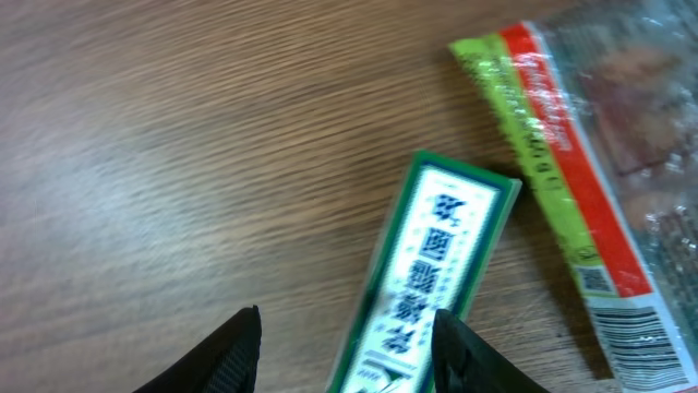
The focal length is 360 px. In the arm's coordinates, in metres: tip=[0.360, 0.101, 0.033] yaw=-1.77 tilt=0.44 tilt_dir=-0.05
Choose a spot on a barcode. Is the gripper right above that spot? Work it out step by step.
Barcode: pixel (646, 364)
Where the gripper would land: (353, 284)
Offset right in the picture ~ 0.094 m
Offset up in the picture ~ -0.018 m
Picture right, in the arm's axes = (cos(yaw), sin(yaw)) = (cos(-1.77), sin(-1.77)) = (-0.198, -0.980)
Picture up, in the arm's axes = (-sin(yaw), cos(yaw)) = (0.980, -0.198)
Move = offset right * picture right + offset up * picture up = 0.094 * (-0.198, -0.980) + (-0.018) * (0.980, -0.198) = (-0.036, -0.089) m
New position = tip + move = (0.360, 0.101) + (-0.036, -0.089) = (0.324, 0.012) m
Distance to move = sqrt((-0.036)**2 + (-0.089)**2) = 0.096 m
Lined up (within 0.02 m)? 0.096 >= 0.02, so no
